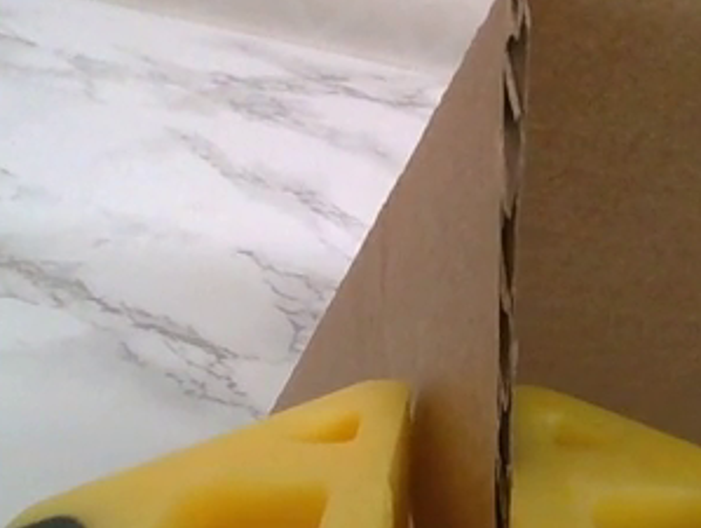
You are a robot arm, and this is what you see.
Question: What distance separates the surface at <221, 17> from the camera? Reply in plain English.
Answer: Somewhere near 19.9in.

Question: Seen from the camera, which is farther off, the surface at <573, 308> or the surface at <221, 15>? Reply in plain English.
Answer: The surface at <221, 15> is the more distant one.

Question: What is the distance between the camera and the surface at <561, 76>? Reply in plain English.
Answer: That's 3.4in.

Question: Give the 3D distance separating the surface at <221, 17> and the surface at <659, 292>. Reply in plain English.
Answer: I'd say 16.5in.

Question: The surface at <470, 172> or the surface at <659, 292>: which one is nearer the camera? Reply in plain English.
Answer: The surface at <470, 172> is closer to the camera.

Question: Estimate how far from the lens the surface at <8, 139> is. Reply in plain English.
Answer: Approximately 14.6in.

Question: The surface at <470, 172> is how far from the surface at <573, 308>? Reply in plain English.
Answer: Approximately 2.1in.

